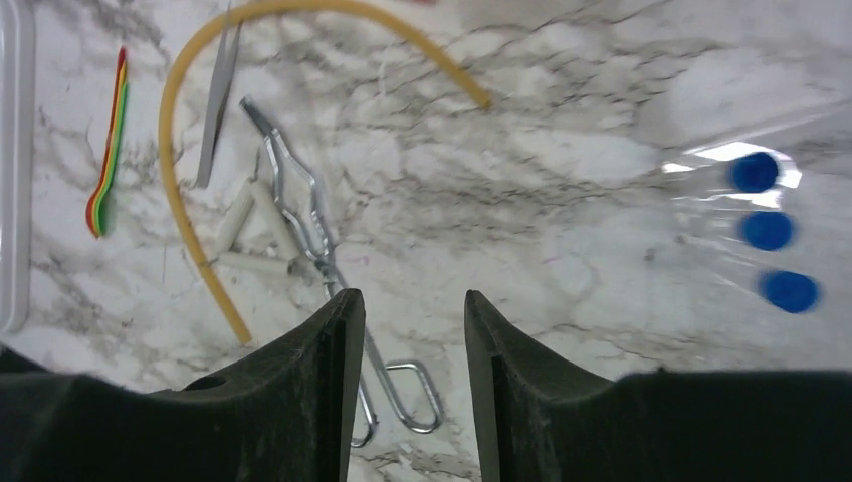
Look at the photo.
If the image were rotated 180 degrees, which side would the blue cap @ 753,170 be on, left or right?
left
Compared with the curved tan rubber tube @ 202,37, does the blue cap @ 753,170 have more room between it and the photo's bottom edge?
no
Sliding the camera sideways to centre the curved tan rubber tube @ 202,37, which way should it move, left or right?
left
If this photo were mirrored left-to-right, would the curved tan rubber tube @ 202,37 then appear to the right of the blue cap @ 753,170?
yes
A helper must lay a rope straight from the camera to one object. Which requires the shortest rope, the curved tan rubber tube @ 202,37 or the blue cap @ 753,170?
the blue cap
Printing this photo line by line beginning at the top, would the curved tan rubber tube @ 202,37 start printing later than the blue cap @ 753,170?
no
